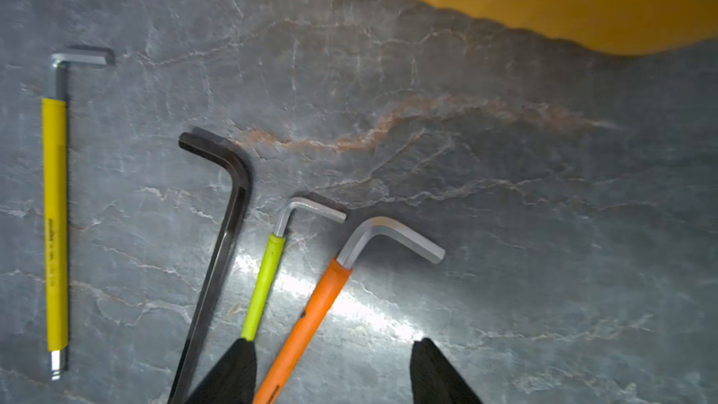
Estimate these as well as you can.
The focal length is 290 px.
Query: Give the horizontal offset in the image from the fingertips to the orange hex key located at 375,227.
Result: 0.8 inches to the right
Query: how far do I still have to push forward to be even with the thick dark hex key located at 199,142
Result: approximately 3.0 inches
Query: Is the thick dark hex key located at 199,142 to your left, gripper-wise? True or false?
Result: true
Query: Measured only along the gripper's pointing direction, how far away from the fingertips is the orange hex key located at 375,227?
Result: approximately 2.0 inches
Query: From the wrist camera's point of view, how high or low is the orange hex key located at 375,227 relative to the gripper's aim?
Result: 0.7 inches up
